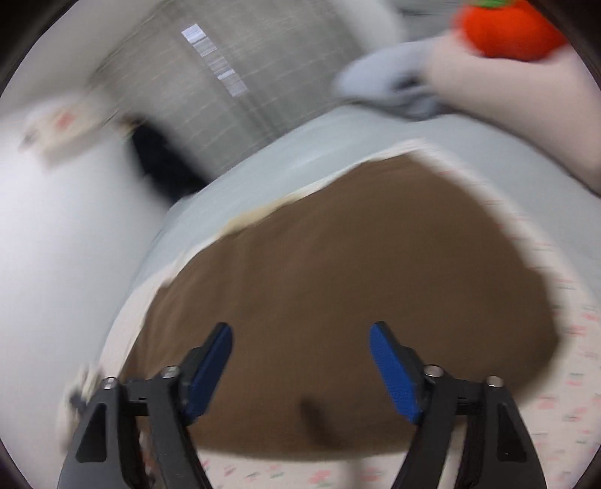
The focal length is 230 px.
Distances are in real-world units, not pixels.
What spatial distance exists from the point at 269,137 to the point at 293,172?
5.820 ft

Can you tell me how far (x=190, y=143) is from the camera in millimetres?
2061

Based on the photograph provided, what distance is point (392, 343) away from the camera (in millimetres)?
91

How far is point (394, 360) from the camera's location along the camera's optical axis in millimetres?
81

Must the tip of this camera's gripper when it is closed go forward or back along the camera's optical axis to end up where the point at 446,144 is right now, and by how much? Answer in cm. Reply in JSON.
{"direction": "forward", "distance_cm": 28.0}

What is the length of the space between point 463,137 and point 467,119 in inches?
4.69

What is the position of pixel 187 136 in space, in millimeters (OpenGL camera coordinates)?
(-1219, 1329, -2001)

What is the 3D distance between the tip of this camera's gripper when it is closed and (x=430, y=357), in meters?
0.09

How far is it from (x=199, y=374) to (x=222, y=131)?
2.53 metres

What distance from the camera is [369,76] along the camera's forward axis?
65.2cm

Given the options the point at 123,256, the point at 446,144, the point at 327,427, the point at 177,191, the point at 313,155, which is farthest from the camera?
the point at 177,191

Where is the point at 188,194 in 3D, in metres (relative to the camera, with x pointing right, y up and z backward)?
(-1.229, 0.725, -2.227)

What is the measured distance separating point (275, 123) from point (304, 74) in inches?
24.56

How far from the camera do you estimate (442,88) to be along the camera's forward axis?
0.39 meters

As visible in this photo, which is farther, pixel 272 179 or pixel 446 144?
pixel 272 179

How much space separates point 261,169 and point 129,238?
1469mm

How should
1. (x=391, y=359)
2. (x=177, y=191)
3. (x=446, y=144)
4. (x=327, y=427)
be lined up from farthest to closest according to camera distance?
(x=177, y=191) > (x=446, y=144) > (x=327, y=427) > (x=391, y=359)

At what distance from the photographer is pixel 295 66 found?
169.3cm

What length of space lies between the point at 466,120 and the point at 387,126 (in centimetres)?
28.1

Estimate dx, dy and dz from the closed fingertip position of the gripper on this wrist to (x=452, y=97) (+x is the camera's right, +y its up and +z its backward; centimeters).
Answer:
(37.9, 44.6, -24.9)

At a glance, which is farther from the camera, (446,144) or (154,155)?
(154,155)

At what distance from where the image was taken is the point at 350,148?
65.0cm

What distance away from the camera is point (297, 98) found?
193.1cm

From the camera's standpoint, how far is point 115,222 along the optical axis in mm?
1491

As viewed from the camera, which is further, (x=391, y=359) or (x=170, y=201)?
(x=170, y=201)

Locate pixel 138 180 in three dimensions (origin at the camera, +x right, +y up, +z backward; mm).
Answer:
(-1684, 836, -1856)

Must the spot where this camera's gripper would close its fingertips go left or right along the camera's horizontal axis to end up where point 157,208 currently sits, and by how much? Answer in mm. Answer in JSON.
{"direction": "left", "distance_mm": 1489}
